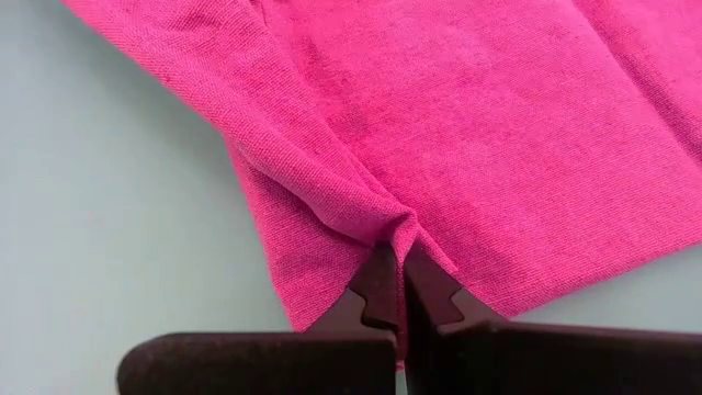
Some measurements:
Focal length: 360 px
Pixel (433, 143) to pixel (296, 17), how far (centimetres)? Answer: 8.1
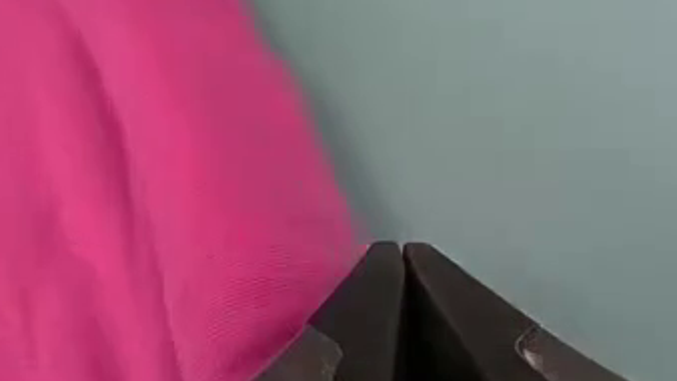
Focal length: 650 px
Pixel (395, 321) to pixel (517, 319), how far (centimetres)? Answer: 1.4
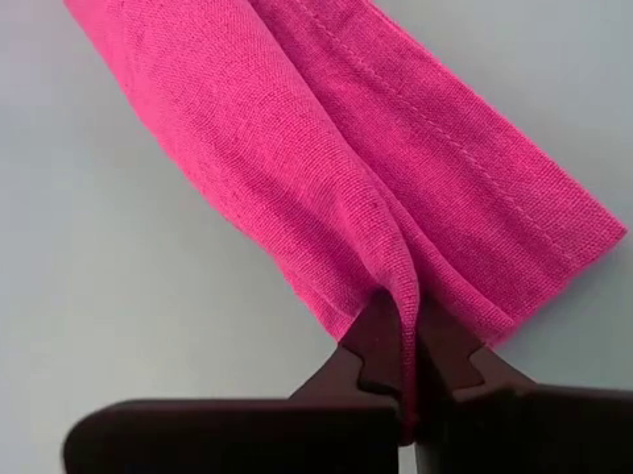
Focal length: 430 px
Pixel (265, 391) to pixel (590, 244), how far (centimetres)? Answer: 11.0
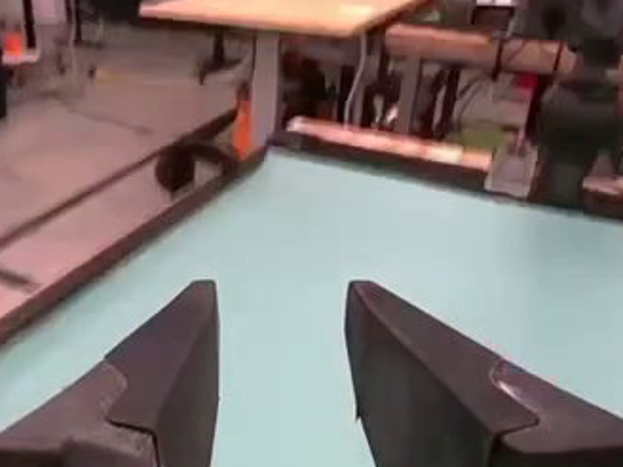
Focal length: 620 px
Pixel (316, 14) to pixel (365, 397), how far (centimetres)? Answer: 198.2
